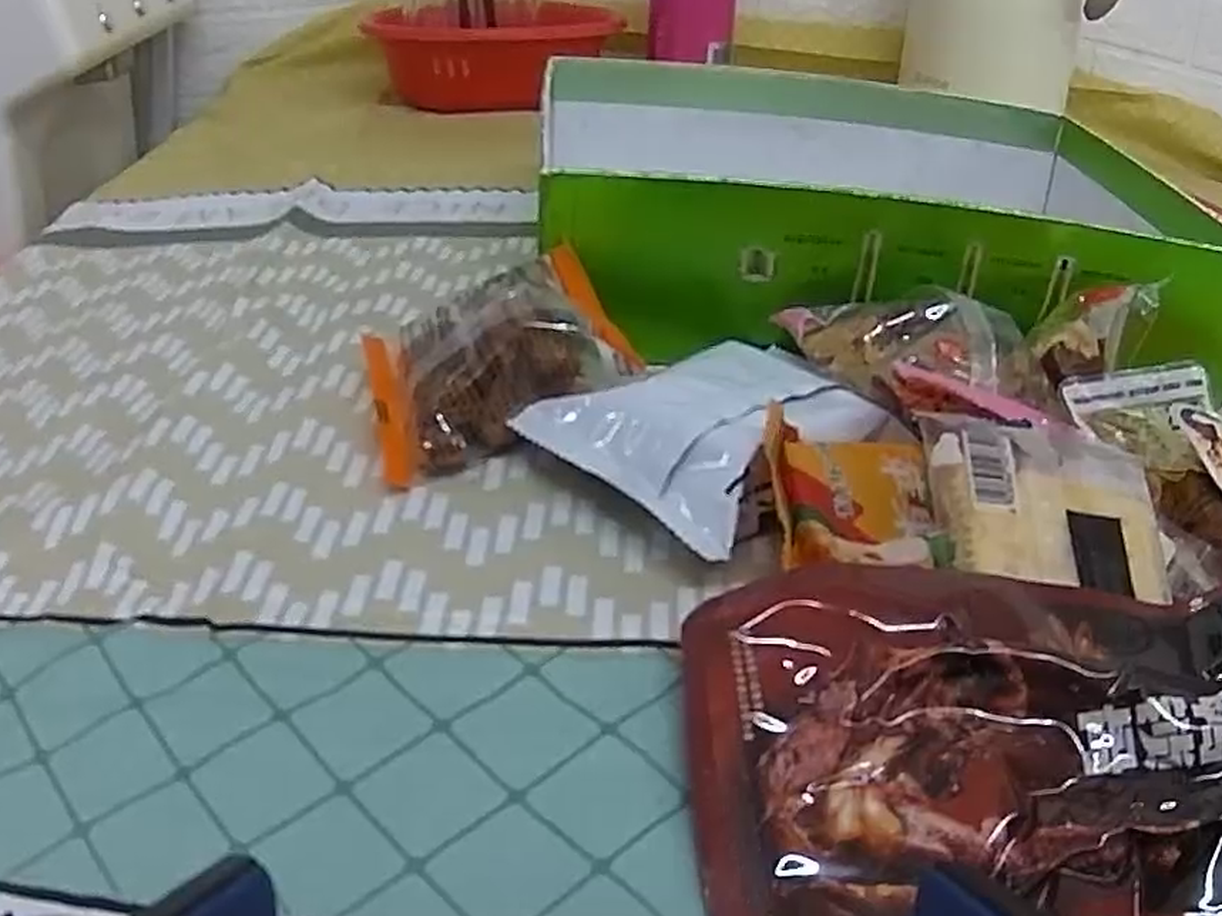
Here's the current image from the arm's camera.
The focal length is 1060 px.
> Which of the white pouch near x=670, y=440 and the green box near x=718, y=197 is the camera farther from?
Of the white pouch near x=670, y=440 and the green box near x=718, y=197, the one sitting further away is the green box.
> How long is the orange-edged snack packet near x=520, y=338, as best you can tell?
The estimate for the length of the orange-edged snack packet near x=520, y=338 is 0.08 m.
